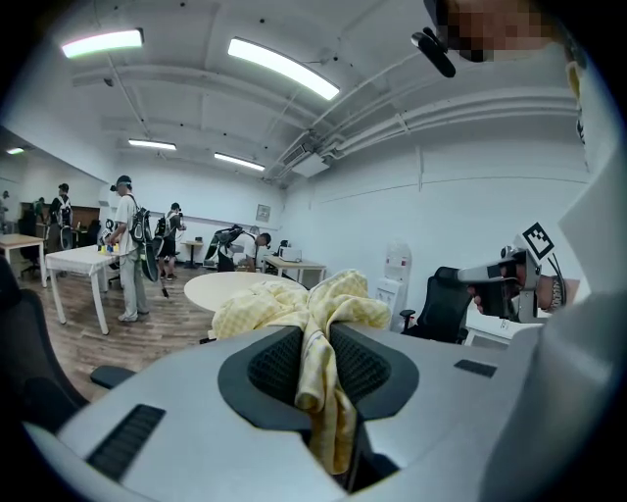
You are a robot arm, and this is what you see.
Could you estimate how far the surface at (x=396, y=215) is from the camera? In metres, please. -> 2.184 metres
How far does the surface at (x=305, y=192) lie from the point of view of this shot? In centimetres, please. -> 481.0 centimetres
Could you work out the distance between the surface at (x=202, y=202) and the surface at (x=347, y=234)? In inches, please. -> 199.1 inches
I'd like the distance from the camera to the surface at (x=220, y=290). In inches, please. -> 41.3 inches
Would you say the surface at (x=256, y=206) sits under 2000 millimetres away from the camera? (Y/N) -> N
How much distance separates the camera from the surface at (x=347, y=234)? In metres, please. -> 3.037 metres
